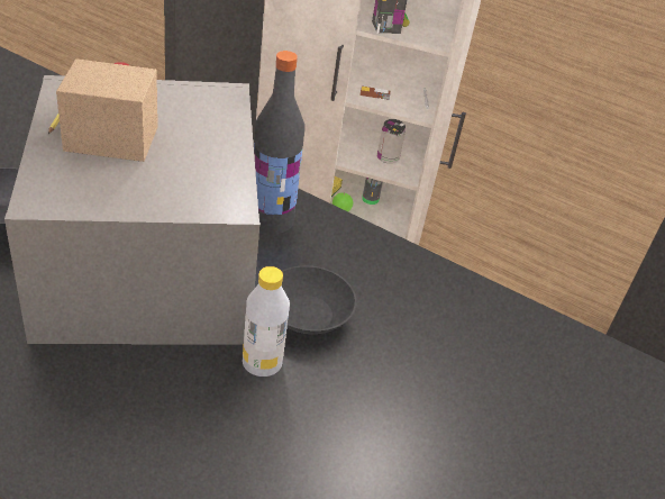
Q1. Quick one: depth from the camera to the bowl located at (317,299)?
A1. Roughly 125.5 centimeters

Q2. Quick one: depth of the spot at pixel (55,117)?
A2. Roughly 115.5 centimeters

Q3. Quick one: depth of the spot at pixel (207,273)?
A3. Roughly 107.6 centimeters

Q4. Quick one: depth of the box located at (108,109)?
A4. Roughly 105.2 centimeters

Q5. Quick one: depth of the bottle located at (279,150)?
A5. Roughly 125.7 centimeters

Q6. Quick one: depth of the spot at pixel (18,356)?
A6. Roughly 110.6 centimeters

